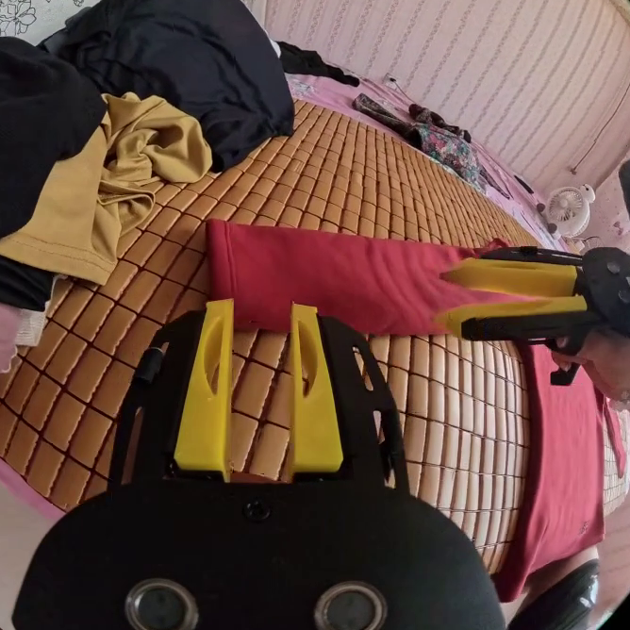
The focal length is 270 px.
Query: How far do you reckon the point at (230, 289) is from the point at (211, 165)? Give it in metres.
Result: It's about 0.214 metres.
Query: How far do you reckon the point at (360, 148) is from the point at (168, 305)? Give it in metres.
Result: It's about 0.514 metres.
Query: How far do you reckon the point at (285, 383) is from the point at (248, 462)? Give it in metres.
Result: It's about 0.068 metres.
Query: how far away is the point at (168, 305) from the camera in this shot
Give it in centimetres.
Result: Close to 20.4 centimetres.
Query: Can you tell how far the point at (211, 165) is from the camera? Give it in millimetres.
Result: Approximately 302 millimetres.
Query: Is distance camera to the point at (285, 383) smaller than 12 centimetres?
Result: No
